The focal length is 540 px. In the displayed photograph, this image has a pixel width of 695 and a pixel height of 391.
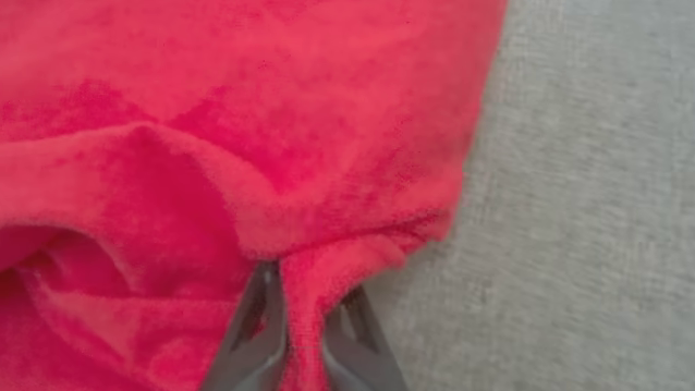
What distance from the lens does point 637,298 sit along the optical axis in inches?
4.26

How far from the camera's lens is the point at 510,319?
10.7cm

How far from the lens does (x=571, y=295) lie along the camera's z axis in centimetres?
10.9

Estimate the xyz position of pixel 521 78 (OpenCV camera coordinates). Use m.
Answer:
(0.045, -0.030, 0.144)

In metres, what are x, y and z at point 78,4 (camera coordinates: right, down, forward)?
(-0.050, -0.035, 0.097)

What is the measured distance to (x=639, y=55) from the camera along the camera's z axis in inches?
5.80

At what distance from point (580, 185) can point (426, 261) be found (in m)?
0.04

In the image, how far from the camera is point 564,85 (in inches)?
5.58

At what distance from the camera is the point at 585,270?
11.2 centimetres

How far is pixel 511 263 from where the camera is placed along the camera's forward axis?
11.4 cm

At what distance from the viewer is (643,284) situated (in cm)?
11.0

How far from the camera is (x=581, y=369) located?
0.333ft

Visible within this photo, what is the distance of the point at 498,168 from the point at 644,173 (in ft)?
0.11

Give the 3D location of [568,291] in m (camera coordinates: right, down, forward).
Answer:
(0.045, 0.020, 0.110)
